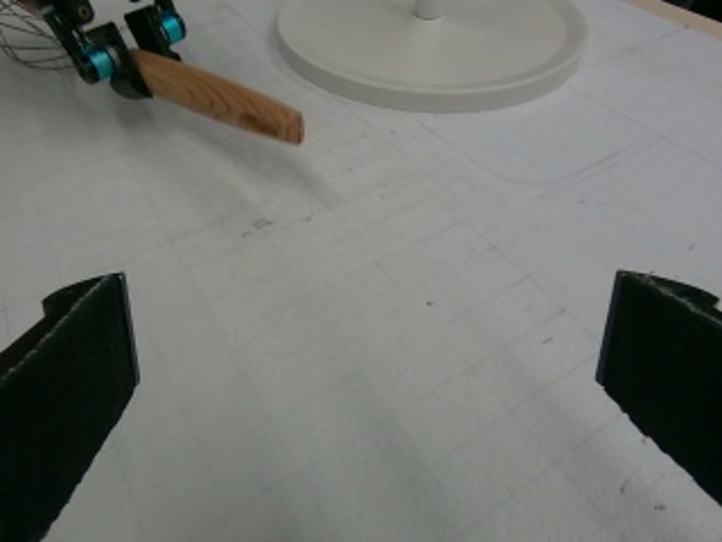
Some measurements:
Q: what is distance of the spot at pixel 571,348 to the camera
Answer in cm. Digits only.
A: 18.5
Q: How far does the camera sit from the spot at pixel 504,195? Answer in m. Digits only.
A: 0.240
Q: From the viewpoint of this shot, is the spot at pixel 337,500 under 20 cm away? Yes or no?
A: Yes
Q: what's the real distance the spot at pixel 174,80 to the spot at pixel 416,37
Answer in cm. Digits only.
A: 16.7
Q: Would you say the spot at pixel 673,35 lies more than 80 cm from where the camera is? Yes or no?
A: No
